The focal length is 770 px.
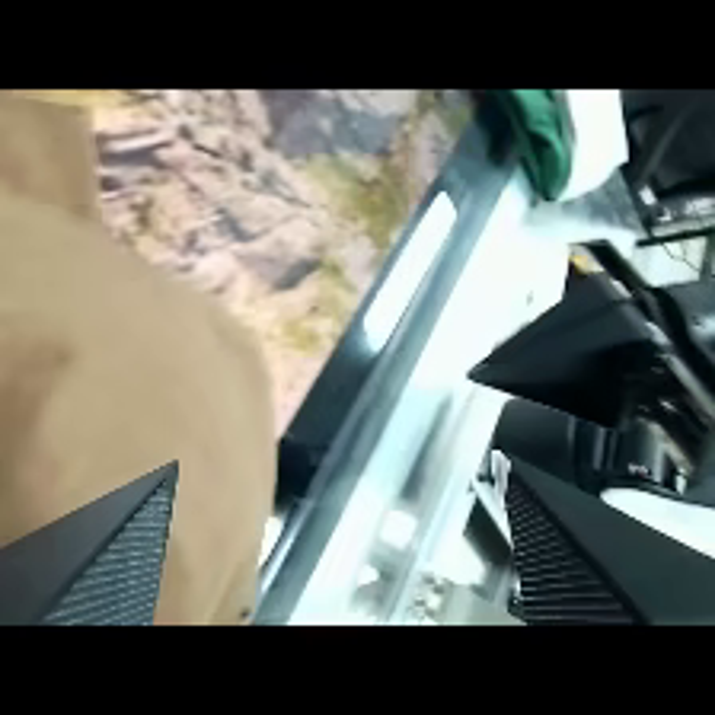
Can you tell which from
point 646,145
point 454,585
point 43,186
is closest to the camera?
point 43,186

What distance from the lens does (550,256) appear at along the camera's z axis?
853mm

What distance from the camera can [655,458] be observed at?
1.935 ft

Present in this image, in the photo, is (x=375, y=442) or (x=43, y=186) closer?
(x=43, y=186)

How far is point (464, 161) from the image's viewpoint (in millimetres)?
731

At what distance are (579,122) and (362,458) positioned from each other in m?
0.444

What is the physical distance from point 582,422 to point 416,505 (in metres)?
0.155

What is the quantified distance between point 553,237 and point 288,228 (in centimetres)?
43.2

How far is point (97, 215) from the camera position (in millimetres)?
407

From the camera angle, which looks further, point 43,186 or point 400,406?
point 400,406

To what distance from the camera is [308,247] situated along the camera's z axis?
554 mm

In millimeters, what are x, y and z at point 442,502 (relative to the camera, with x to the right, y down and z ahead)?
(89, 109, 630)

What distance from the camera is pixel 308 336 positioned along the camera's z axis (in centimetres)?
55.1

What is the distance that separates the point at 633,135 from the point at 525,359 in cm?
149.1

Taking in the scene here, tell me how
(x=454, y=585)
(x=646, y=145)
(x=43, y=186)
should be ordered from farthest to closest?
(x=646, y=145)
(x=454, y=585)
(x=43, y=186)

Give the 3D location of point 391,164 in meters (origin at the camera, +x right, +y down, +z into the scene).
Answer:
(0.048, -0.172, 0.639)

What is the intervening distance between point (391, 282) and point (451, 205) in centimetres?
12.9

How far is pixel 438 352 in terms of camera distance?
2.150 ft

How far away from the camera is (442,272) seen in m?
0.687

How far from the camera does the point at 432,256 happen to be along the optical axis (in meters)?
0.679

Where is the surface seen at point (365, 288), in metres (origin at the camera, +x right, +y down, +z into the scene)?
(0.025, -0.064, 0.604)

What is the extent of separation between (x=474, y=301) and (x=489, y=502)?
18.4cm

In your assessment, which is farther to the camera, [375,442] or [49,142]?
[375,442]
